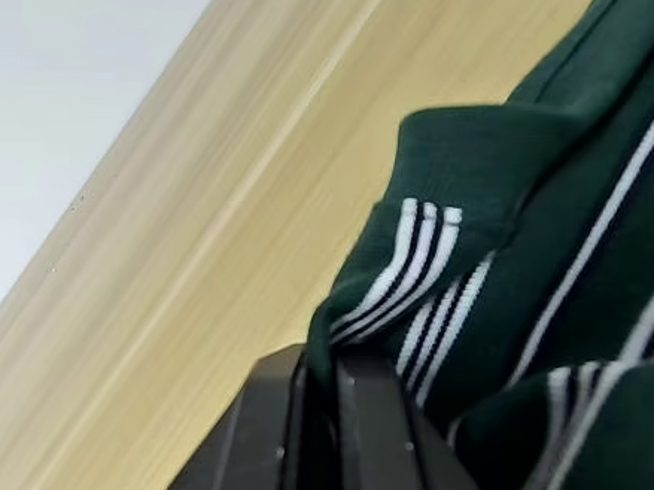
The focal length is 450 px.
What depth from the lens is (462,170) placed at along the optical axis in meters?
0.09

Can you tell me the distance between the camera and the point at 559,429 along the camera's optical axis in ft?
0.21

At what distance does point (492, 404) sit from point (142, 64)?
587mm

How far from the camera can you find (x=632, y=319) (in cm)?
7.3

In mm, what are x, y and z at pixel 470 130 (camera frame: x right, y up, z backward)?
(28, 22, -94)

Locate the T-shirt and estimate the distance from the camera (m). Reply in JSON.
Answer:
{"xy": [607, 317], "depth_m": 0.075}

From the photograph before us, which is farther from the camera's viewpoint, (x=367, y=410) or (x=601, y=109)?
(x=601, y=109)

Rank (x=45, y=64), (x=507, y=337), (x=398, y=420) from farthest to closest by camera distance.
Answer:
1. (x=45, y=64)
2. (x=507, y=337)
3. (x=398, y=420)

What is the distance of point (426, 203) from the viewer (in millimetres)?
90

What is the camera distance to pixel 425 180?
0.09 m

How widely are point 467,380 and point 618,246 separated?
35 mm

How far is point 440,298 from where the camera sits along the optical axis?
0.08m

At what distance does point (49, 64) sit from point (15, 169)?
0.12 meters

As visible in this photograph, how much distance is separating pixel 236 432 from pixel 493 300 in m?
0.05

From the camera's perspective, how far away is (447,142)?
0.308ft

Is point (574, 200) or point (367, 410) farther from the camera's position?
point (574, 200)

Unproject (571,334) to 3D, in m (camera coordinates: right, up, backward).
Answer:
(0.042, -0.015, -0.077)

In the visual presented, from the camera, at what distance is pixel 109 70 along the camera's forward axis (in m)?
0.54
